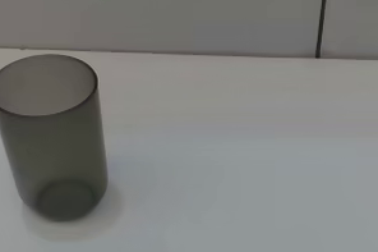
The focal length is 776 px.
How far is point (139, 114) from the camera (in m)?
0.599
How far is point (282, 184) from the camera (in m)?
0.544
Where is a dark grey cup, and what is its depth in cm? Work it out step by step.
Location: (50, 134)
Endpoints: (39, 54), (57, 221)
Span in the image = sqrt((57 - 39)^2 + (221 - 54)^2) = 168 px
Real span: about 10.7 cm
Distance = focal length * real span / span in the image = 776 * 10.7 / 168 = 49.4 cm
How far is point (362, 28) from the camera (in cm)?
63.1
